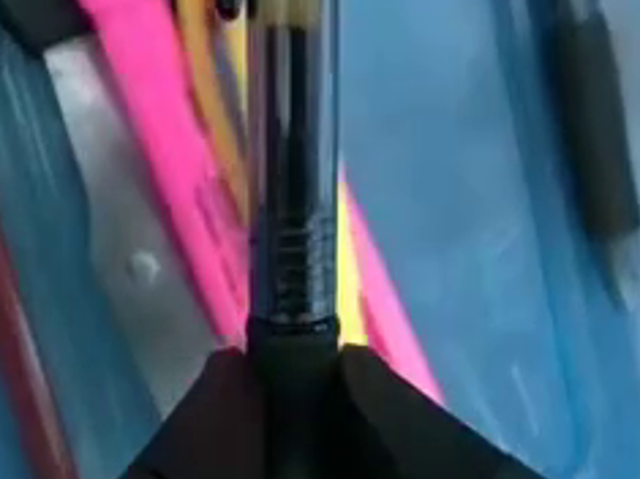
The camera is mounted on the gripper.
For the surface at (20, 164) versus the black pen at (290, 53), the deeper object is the surface at (20, 164).
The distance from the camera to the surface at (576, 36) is 16.1 cm.
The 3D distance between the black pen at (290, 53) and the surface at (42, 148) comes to 5.0 cm.
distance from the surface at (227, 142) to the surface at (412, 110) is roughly 4.5 cm
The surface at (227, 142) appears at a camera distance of 11.8 cm.
